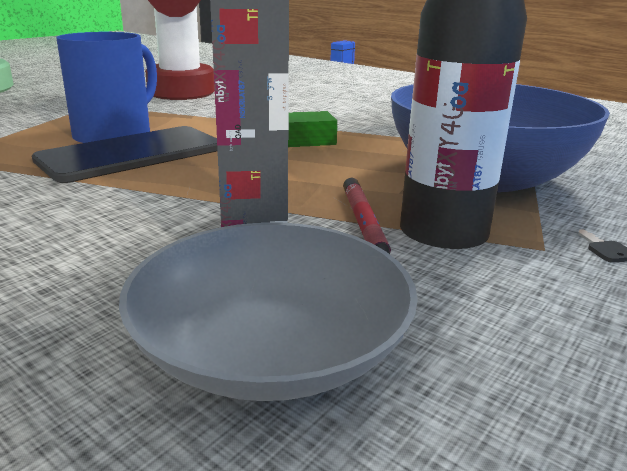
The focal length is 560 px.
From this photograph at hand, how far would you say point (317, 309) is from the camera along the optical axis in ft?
0.939

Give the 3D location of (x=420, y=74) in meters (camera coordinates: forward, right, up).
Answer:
(0.330, 0.063, 0.096)

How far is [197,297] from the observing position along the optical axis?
283 mm

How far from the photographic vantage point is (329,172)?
0.481 m

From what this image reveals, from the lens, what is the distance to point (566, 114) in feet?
1.592

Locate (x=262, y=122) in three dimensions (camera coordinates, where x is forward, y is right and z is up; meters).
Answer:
(0.287, -0.026, 0.058)

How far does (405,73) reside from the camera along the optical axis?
0.927 m

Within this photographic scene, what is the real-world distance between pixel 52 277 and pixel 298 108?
0.436m

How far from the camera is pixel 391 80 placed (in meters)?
0.868

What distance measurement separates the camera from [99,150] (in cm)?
49.5

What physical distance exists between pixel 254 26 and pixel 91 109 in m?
0.315

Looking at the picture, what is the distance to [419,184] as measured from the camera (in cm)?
35.1

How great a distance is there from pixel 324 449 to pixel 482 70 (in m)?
0.217

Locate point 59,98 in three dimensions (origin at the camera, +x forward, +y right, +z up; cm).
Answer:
(70.9, -32.7, 17.6)

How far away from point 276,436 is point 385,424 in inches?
1.70

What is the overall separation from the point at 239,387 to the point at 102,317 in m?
0.117

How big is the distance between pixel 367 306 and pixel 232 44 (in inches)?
5.64

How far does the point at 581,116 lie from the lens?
18.47 inches
